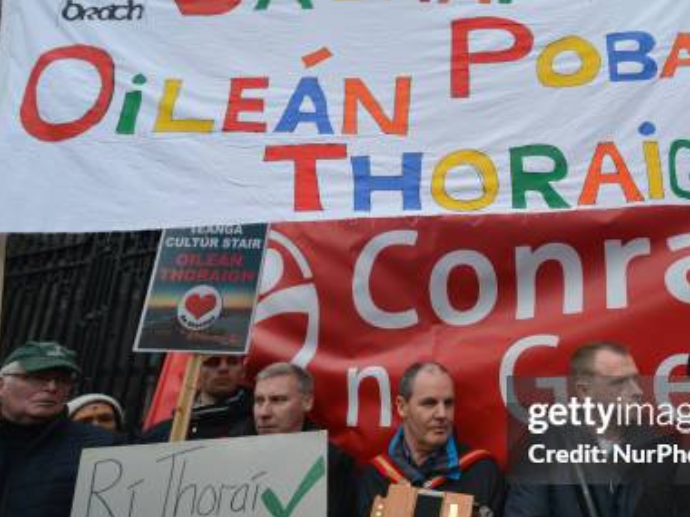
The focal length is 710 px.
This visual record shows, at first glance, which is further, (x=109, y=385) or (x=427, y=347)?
(x=109, y=385)

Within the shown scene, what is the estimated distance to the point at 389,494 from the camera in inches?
81.3

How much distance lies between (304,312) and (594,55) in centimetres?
167

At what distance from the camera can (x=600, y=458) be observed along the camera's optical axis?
6.30ft

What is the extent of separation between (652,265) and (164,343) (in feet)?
6.39

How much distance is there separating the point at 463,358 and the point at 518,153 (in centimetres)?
95

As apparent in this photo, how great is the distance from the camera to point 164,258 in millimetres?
3064

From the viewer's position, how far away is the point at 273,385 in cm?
265

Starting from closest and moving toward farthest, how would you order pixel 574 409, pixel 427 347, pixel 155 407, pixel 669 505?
pixel 669 505 < pixel 574 409 < pixel 427 347 < pixel 155 407

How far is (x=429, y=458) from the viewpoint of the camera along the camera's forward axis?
2322mm

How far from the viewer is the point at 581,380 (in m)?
2.22

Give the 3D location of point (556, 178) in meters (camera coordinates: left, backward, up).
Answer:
(-0.71, -2.37, 0.27)

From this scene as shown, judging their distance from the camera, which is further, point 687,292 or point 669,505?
point 687,292

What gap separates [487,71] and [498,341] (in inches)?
42.6

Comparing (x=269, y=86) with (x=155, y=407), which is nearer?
(x=269, y=86)

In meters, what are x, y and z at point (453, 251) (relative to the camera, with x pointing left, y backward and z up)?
(-0.48, -3.15, 0.03)

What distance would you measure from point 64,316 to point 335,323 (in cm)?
297

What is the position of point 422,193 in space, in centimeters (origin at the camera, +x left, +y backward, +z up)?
(-26, -243, 22)

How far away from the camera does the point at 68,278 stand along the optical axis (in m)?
5.51

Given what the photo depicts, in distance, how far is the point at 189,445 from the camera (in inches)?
89.0

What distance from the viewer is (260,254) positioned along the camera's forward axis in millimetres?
3032

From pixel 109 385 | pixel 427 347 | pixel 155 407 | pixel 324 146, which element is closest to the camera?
pixel 324 146

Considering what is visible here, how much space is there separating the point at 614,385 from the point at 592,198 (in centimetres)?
62
